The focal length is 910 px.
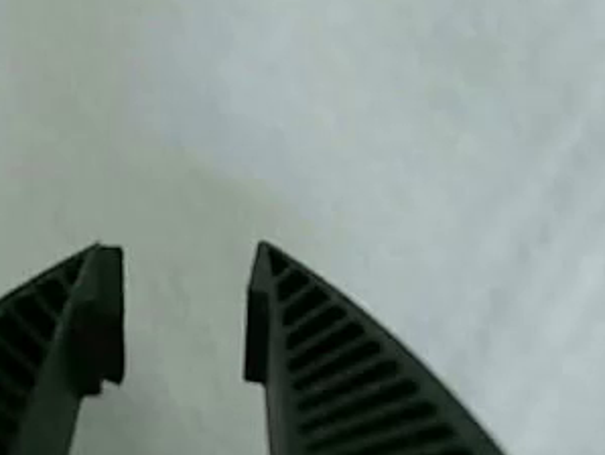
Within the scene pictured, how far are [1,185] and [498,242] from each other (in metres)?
0.10

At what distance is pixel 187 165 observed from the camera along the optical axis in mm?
177

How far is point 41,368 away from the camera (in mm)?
105

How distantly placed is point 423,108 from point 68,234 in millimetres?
72

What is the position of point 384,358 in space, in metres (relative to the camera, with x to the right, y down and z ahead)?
(0.009, 0.015, 0.110)

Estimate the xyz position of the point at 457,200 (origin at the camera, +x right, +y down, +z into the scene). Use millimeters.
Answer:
(27, -5, 166)

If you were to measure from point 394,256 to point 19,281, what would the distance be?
7.3 centimetres

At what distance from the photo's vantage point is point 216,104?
0.18 metres

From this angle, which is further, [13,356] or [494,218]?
[494,218]

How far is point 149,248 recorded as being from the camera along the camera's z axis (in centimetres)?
17.4

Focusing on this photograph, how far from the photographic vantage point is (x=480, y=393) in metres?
0.16

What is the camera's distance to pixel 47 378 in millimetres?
105

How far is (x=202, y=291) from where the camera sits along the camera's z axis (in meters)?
0.17

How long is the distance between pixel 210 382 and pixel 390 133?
0.06 metres

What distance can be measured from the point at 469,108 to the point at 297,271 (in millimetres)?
58

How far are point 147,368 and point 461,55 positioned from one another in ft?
0.27

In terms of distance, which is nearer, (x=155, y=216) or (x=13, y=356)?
(x=13, y=356)

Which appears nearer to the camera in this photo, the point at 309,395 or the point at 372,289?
the point at 309,395

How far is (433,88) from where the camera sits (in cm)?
17.2

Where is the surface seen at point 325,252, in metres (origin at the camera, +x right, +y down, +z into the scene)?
(0.004, 0.004, 0.168)

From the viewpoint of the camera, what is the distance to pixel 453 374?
0.16m
